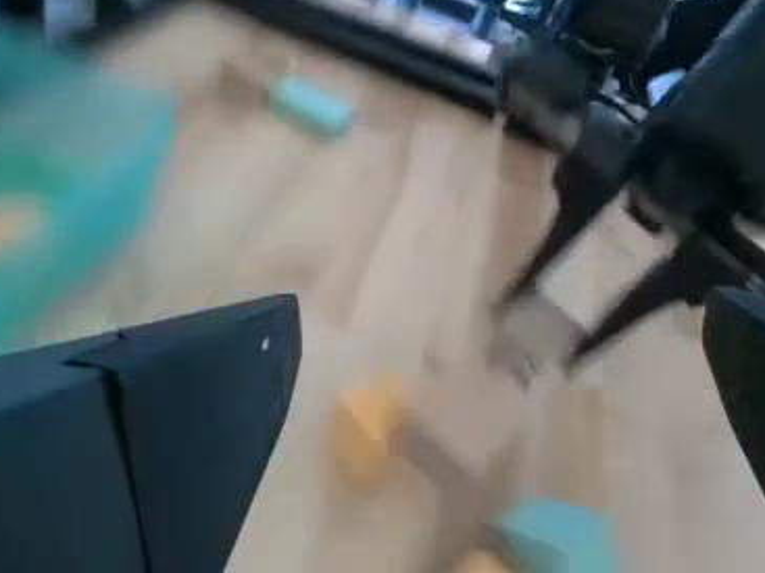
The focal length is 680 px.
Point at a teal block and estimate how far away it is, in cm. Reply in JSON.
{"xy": [557, 538], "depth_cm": 28.7}
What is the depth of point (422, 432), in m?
0.34
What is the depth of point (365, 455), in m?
0.29
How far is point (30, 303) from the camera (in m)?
0.29
